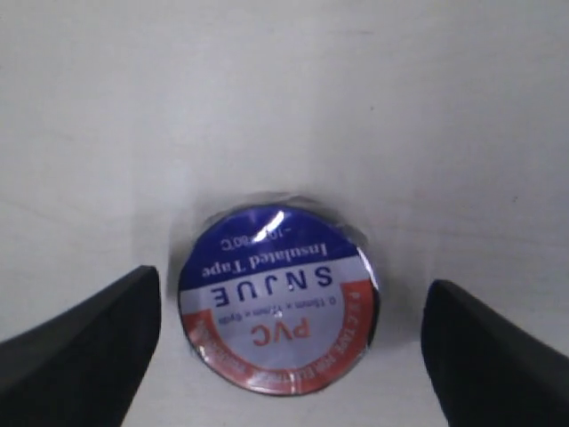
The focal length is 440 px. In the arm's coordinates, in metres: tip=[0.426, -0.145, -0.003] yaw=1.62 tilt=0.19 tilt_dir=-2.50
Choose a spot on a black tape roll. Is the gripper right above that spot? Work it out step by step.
Black tape roll: pixel (277, 303)
Spot straight below the gripper: (289, 319)
Gap right in the image ≈ -0.003 m
Gap up in the image ≈ 0.008 m
Image right, in the arm's axes = (cos(yaw), sin(yaw)) = (cos(1.62), sin(1.62)) = (-0.049, 0.999)
Image up, in the arm's axes = (-sin(yaw), cos(yaw)) = (-0.999, -0.049)
Move = gap right × image right + gap up × image up = -0.003 × (-0.049, 0.999) + 0.008 × (-0.999, -0.049) = (-0.008, -0.003) m
Goal = tip + move = (0.426, -0.145) + (-0.008, -0.003) = (0.418, -0.148) m
Distance to move = √((-0.008)² + (-0.003)²) = 0.009 m
Lined up (within 0.02 m)? 0.009 < 0.02, so yes
